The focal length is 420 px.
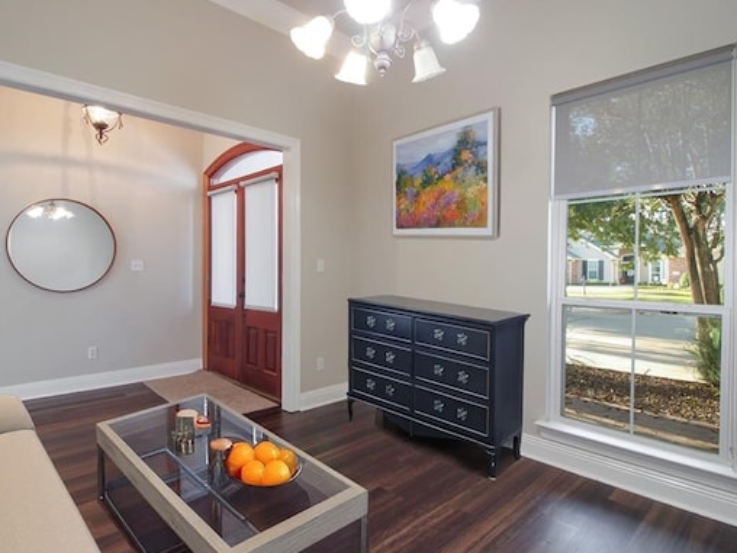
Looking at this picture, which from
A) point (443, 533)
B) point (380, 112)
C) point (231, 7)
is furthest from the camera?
point (380, 112)

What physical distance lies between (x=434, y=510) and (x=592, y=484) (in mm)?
989

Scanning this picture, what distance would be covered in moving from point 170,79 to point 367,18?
65.4 inches

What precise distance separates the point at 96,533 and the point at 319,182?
285cm

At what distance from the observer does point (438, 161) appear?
10.5ft

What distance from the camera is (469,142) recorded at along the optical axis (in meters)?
3.01

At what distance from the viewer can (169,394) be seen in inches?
150

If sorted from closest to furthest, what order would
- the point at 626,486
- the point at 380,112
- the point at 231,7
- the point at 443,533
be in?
the point at 443,533, the point at 626,486, the point at 231,7, the point at 380,112

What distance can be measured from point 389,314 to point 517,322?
850mm

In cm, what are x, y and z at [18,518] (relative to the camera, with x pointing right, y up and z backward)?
(-107, -74, -119)

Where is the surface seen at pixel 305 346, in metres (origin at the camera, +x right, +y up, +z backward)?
(-0.56, -0.61, -3.59)

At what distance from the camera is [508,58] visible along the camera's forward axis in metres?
2.83

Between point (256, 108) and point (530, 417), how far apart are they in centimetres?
299

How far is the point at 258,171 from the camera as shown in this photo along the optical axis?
13.3 feet

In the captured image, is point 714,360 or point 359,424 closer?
point 714,360

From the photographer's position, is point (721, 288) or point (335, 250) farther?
point (335, 250)

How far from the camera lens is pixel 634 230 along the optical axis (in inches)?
98.1

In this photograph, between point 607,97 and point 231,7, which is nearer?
point 607,97

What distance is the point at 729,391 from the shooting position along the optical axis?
2.19 m

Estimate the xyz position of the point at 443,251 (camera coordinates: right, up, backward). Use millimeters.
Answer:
(557, 188, -3227)

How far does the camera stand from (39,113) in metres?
3.55

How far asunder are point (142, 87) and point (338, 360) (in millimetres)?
2655

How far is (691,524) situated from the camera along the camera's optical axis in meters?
2.12
